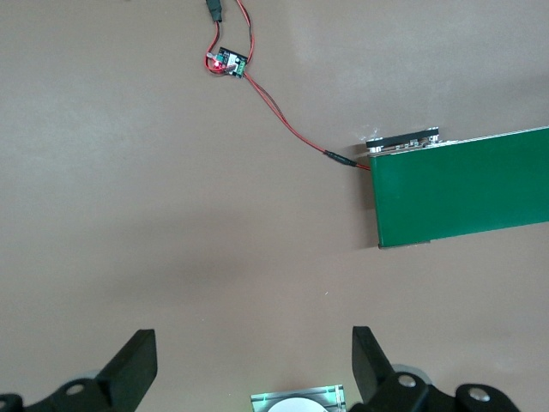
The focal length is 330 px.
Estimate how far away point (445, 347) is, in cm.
65.7
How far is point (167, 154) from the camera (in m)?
0.589
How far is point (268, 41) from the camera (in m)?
0.543
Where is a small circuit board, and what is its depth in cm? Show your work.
Pixel: (235, 62)
Endpoints: (215, 56), (244, 68)
Size in pixels = sqrt((244 - 215)^2 + (68 - 56)^2) = 31 px
Actual size ≈ 5.0 cm
Distance from the camera = focal length * actual size / size in pixels = 330 * 5.0 / 31 = 53.2 cm
